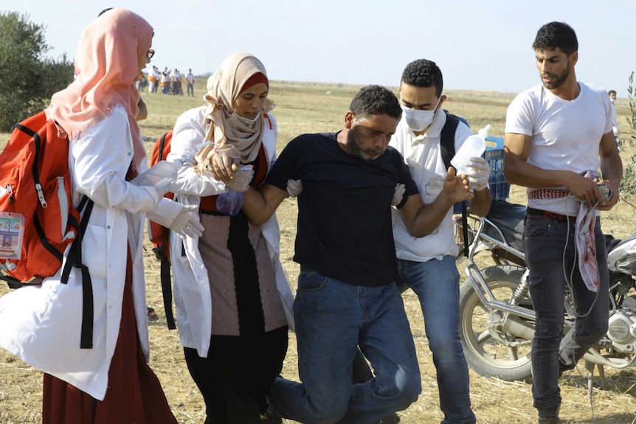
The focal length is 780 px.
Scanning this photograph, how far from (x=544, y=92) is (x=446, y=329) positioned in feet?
4.92

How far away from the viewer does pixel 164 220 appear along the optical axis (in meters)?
3.44

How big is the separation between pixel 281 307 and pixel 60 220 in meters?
1.24

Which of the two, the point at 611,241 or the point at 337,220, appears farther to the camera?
the point at 611,241

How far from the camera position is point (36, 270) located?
324 centimetres

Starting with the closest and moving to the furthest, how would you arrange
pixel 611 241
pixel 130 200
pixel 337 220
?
pixel 130 200 < pixel 337 220 < pixel 611 241

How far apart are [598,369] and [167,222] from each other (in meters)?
3.18

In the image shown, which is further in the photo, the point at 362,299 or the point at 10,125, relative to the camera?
the point at 10,125

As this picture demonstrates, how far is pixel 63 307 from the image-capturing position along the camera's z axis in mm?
3234

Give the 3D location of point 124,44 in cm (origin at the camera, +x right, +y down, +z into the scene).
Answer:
(-80, -69, 321)

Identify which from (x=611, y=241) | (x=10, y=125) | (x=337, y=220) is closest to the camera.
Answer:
(x=337, y=220)

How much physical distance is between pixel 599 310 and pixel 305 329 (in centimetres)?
175

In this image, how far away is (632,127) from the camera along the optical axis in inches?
217

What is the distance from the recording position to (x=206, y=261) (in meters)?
3.73

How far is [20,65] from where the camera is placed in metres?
21.2

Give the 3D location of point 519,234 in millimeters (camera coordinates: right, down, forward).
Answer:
(1317, 150, 5082)

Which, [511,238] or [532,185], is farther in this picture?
[511,238]

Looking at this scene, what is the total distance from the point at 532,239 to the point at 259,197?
164 centimetres

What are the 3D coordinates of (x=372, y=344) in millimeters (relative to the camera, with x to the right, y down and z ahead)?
(275, 665, 3889)

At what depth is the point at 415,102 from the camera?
395cm

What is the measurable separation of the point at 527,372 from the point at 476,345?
43cm

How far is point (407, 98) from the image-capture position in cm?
396

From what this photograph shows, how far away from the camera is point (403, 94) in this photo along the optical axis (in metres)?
3.99
